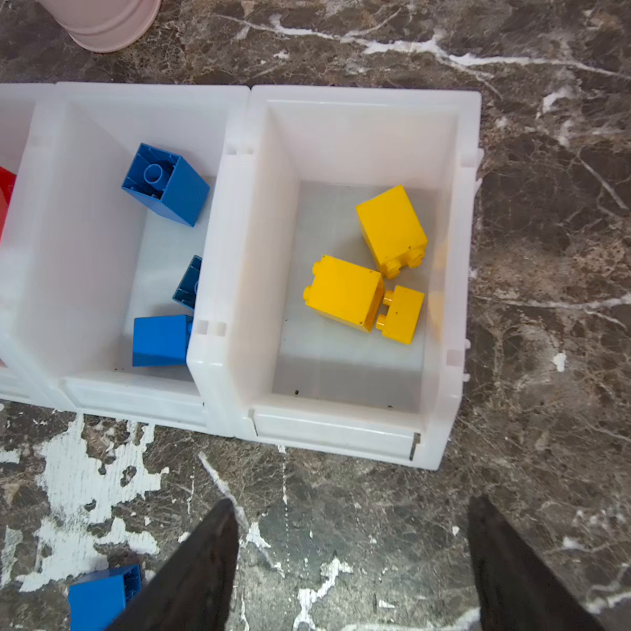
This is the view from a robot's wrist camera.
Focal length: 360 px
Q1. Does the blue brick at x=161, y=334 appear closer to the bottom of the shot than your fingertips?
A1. Nope.

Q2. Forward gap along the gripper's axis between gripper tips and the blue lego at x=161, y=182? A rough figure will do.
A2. 18 cm.

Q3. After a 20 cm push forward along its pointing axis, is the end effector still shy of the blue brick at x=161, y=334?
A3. Nope.

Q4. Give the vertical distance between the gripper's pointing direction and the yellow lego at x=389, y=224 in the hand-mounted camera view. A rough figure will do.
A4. Up 4 cm.

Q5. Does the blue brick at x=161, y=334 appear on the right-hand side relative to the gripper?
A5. Nope.

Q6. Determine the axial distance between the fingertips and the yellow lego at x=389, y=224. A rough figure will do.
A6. 15 cm.

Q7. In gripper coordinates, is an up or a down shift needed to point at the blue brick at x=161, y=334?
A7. Down.

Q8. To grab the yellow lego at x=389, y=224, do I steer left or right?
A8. Right.

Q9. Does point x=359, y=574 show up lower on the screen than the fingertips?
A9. Yep.

